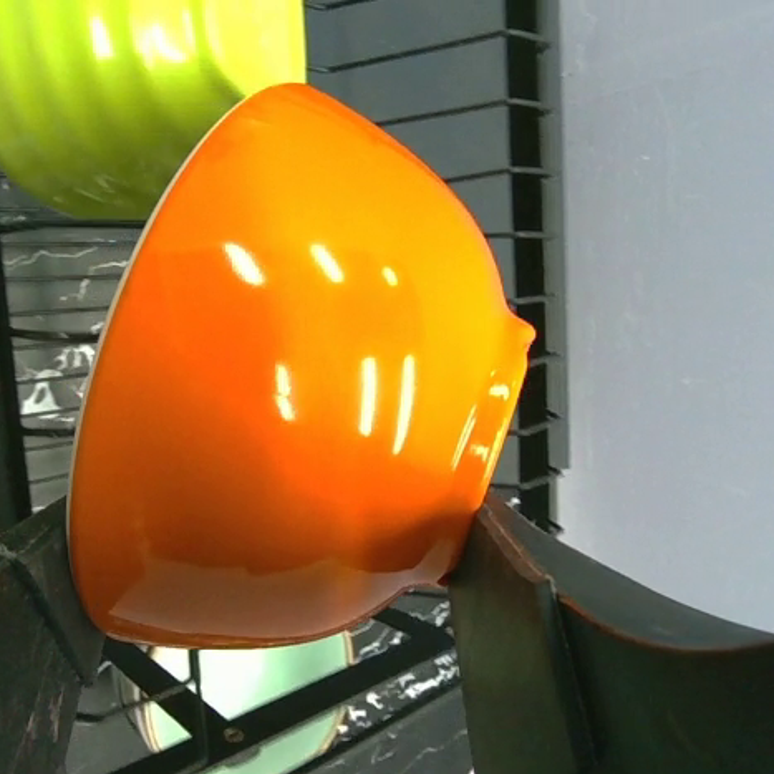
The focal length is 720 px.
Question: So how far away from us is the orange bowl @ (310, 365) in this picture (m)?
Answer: The range from the camera to the orange bowl @ (310, 365) is 0.102 metres.

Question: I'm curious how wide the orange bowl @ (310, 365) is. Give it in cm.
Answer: A grasp on the orange bowl @ (310, 365) requires a jaw opening of about 6.5 centimetres.

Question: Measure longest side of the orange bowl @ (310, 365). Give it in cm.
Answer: At its longest, the orange bowl @ (310, 365) measures roughly 9.2 centimetres.

